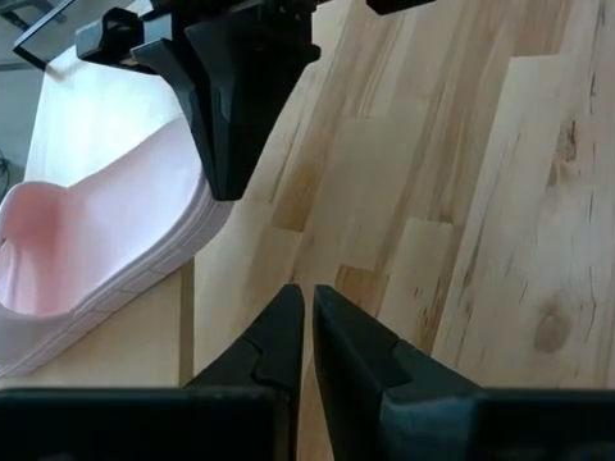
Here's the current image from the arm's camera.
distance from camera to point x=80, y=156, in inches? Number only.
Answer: 12.7
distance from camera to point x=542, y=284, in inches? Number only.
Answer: 11.2
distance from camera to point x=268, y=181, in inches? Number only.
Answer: 16.6
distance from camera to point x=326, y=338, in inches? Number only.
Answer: 3.4
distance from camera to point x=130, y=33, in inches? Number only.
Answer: 9.0
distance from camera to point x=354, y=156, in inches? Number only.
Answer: 15.1
